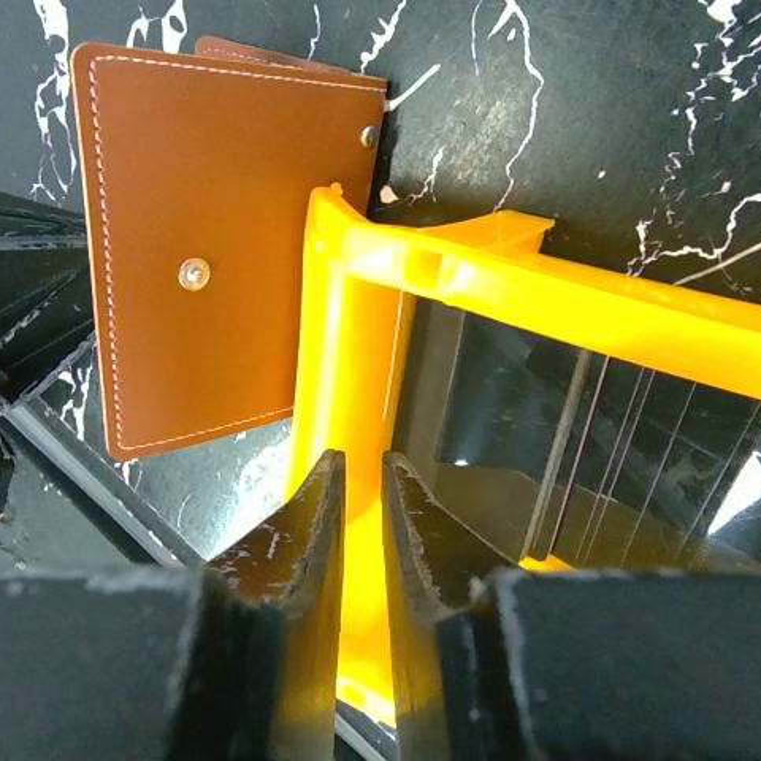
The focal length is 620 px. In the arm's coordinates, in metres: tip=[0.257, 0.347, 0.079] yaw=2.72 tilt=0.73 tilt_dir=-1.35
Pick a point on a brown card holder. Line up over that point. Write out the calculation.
Brown card holder: pixel (205, 151)
Spot straight below the gripper: (463, 392)
Offset right in the image ≈ -0.046 m
Offset up in the image ≈ 0.074 m
Image right, in the arm's axes = (cos(yaw), sin(yaw)) = (cos(2.72), sin(2.72)) = (-0.912, 0.409)
Image up, in the arm's axes = (-sin(yaw), cos(yaw)) = (-0.409, -0.912)
Move = offset right × image right + offset up × image up = -0.046 × (-0.912, 0.409) + 0.074 × (-0.409, -0.912) = (0.012, -0.086) m
Target = tip + move = (0.257, 0.347) + (0.012, -0.086) = (0.269, 0.261) m
Length of the move = √(0.012² + (-0.086)²) = 0.087 m
Lined up before the move (within 0.02 m)? 0.087 ≥ 0.02, so no
